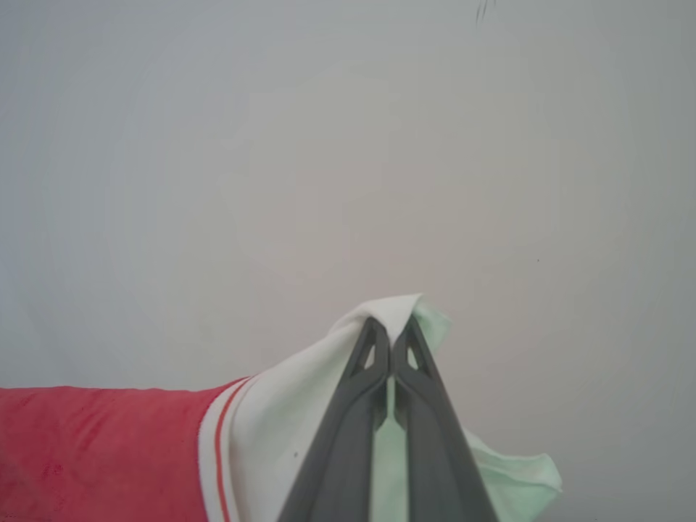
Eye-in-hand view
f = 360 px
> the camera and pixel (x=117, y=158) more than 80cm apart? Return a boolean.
false
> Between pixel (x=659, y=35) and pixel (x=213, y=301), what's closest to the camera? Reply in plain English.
Pixel (x=659, y=35) is in front.
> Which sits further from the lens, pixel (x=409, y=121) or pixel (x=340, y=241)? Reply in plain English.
The more distant is pixel (x=340, y=241).
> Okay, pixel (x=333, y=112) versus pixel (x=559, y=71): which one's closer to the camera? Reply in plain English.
pixel (x=559, y=71)
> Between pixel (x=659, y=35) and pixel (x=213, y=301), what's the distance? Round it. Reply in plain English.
They're about 64cm apart.
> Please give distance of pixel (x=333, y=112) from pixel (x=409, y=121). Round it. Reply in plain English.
About 9cm, straight-line.
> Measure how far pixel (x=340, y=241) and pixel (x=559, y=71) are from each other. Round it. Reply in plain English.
They're about 31cm apart.
